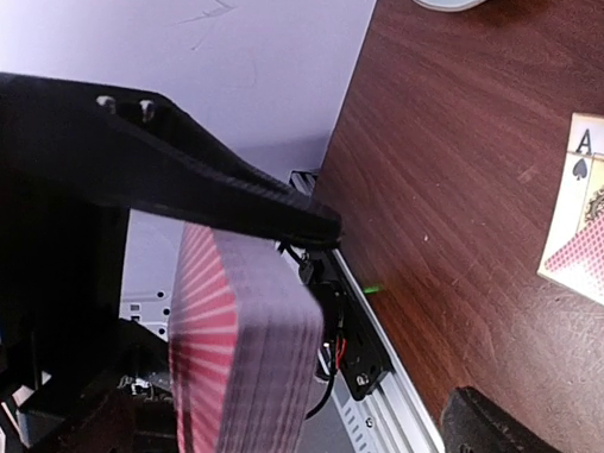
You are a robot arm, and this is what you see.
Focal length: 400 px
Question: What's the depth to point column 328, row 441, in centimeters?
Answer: Looks like 43.9 cm.

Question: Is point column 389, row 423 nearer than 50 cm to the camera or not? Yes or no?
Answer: Yes

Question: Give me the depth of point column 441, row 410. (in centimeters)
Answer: That's 28.9 cm.

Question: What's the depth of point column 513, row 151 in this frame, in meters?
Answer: It's about 0.241 m away.

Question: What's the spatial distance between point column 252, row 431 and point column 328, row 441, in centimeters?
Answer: 43.3 cm

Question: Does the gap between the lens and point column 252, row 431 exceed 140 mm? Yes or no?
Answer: No

